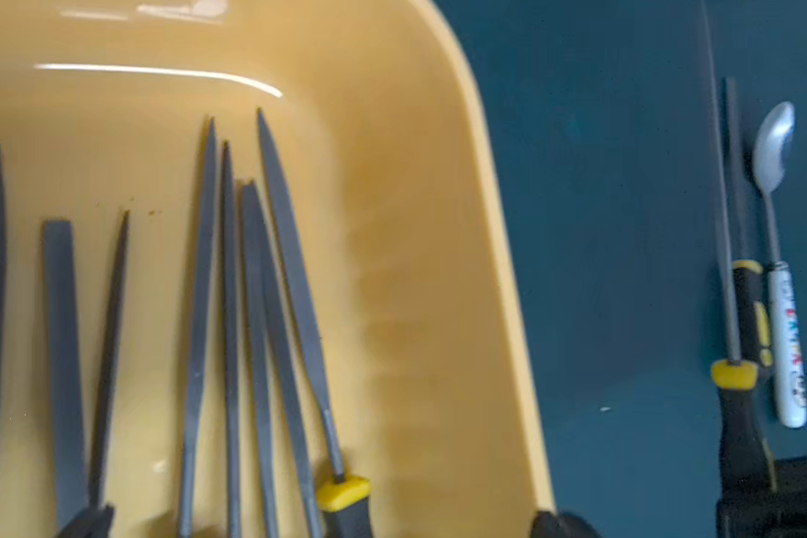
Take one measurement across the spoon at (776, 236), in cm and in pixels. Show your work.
Physical size ~ 17.3 cm
Endpoints: (771, 110), (785, 425)
Apparent size = sqrt((785 - 771)**2 + (425 - 110)**2) = 315 px
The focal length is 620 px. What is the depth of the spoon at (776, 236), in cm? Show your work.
Depth = focal length * physical size / apparent size = 620 * 17.3 / 315 = 34.1 cm
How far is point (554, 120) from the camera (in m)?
0.29
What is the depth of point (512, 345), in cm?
16.3
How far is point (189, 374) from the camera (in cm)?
17.7
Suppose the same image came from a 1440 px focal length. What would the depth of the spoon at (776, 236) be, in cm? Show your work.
Depth = focal length * physical size / apparent size = 1440 * 17.3 / 315 = 79.1 cm
